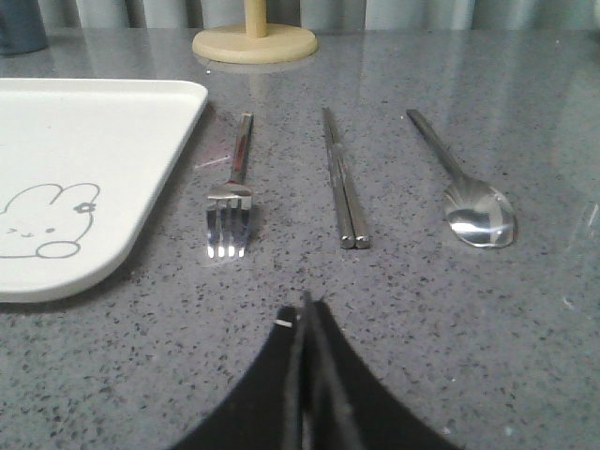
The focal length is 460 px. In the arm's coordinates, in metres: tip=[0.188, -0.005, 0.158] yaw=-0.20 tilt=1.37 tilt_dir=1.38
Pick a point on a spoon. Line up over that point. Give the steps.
Spoon: pixel (468, 190)
Spot straight below the gripper: below the picture
Offset right in the picture ≈ 0.094 m
Offset up in the picture ≈ 0.153 m
Picture right, in the arm's axes = (cos(yaw), sin(yaw)) = (cos(-0.20), sin(-0.20)) = (0.980, -0.199)
Picture up, in the arm's axes = (-sin(yaw), cos(yaw)) = (0.199, 0.980)
Move = offset right × picture right + offset up × picture up = 0.094 × (0.980, -0.199) + 0.153 × (0.199, 0.980) = (0.123, 0.131) m
New position = tip + move = (0.188, -0.005) + (0.123, 0.131) = (0.311, 0.126) m
Distance to move = √(0.123² + 0.131²) = 0.180 m
Lined up before moving (within 0.02 m)? 0.180 ≥ 0.02, so no
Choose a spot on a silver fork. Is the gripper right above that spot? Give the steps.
Silver fork: pixel (232, 192)
Spot straight below the gripper: below the picture
Offset right in the picture ≈ -0.037 m
Offset up in the picture ≈ 0.120 m
Picture right, in the arm's axes = (cos(yaw), sin(yaw)) = (cos(-0.20), sin(-0.20)) = (0.980, -0.199)
Picture up, in the arm's axes = (-sin(yaw), cos(yaw)) = (0.199, 0.980)
Move = offset right × picture right + offset up × picture up = -0.037 × (0.980, -0.199) + 0.120 × (0.199, 0.980) = (-0.012, 0.125) m
New position = tip + move = (0.188, -0.005) + (-0.012, 0.125) = (0.176, 0.120) m
Distance to move = √((-0.012)² + 0.125²) = 0.126 m
Lined up (within 0.02 m)? 0.126 ≥ 0.02, so no
